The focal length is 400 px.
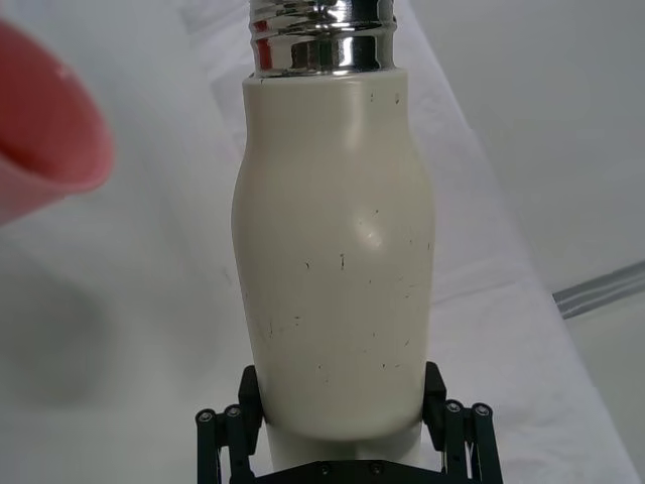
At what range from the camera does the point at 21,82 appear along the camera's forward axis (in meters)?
0.155

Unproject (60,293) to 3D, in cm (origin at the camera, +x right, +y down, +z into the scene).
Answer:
(-14.0, 2.4, 20.8)

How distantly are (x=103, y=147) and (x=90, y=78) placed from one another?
0.199 meters

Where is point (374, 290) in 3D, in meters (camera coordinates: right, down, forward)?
(0.014, 0.013, 0.118)

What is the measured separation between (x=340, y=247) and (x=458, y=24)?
2.323 feet

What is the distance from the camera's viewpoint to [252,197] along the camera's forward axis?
11.6 centimetres

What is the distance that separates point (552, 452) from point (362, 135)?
0.568 m

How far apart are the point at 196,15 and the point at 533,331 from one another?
674mm

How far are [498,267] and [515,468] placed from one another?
0.265 meters

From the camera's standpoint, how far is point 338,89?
0.327ft

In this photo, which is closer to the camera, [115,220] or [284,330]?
[284,330]

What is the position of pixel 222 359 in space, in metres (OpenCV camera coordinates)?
(-0.083, 0.088, 0.315)

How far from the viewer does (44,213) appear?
22.0cm

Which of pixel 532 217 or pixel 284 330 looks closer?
pixel 284 330

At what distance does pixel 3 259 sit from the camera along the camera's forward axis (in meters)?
0.188

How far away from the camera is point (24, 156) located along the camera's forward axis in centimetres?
16.8

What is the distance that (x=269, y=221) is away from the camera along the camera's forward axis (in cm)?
11.3

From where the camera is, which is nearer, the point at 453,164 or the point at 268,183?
the point at 268,183

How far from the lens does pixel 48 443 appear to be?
0.568ft

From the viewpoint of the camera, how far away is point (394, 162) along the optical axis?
111mm

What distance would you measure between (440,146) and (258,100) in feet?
1.521

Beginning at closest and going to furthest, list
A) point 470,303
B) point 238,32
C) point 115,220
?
point 115,220 → point 470,303 → point 238,32

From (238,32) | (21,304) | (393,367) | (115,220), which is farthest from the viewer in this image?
(238,32)
